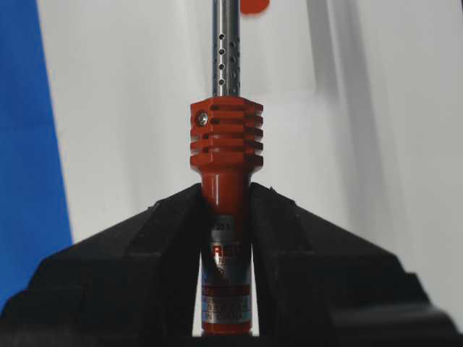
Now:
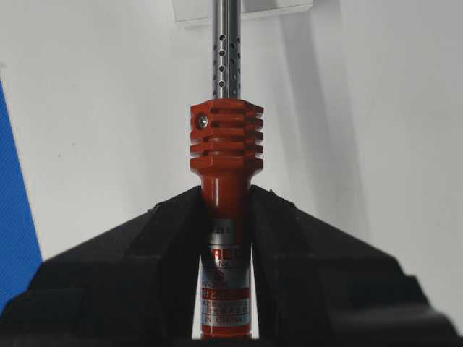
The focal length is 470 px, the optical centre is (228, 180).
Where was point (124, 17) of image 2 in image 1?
[179, 93]
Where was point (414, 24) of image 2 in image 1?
[416, 104]
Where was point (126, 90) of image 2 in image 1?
[177, 151]
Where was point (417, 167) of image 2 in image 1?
[423, 222]
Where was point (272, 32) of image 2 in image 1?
[299, 107]
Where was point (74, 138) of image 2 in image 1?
[130, 190]
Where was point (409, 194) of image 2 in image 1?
[417, 246]
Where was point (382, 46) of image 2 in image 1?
[390, 121]
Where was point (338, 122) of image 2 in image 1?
[354, 182]
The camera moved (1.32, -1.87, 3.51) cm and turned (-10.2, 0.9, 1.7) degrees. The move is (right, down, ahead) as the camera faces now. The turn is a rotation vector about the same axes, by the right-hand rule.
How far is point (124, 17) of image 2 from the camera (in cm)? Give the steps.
Match in image 1: (179, 93)
Lens distortion: small
Corrected for the turn = (179, 93) rotated by (10.2, -0.9, -1.7) degrees = (165, 4)
Disparity in x = 165 − 124 = 41 px
Pixels from centre = 165 − 228 = -63 px
Depth = (focal length × move right − pixels from centre × move ahead) / disparity = (470 × 1.32 − (-63) × 3.51) / 41 = (620.4 − (-221.13)) / 41 = 841.53 / 41 = 20.5 cm
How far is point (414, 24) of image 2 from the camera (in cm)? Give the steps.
Match in image 1: (416, 104)
Lens distortion: small
Corrected for the turn = (416, 104) rotated by (10.2, -0.9, -1.7) degrees = (412, 10)
Disparity in y = 10 − 24 = -14 px
Pixels from centre = 10 − 180 = -170 px
Depth = (focal length × move down − pixels from centre × move ahead) / disparity = (470 × (-1.87) − (-170) × 3.51) / (-14) = (-878.9 − (-596.7)) / (-14) = -282.2 / (-14) = 20.2 cm
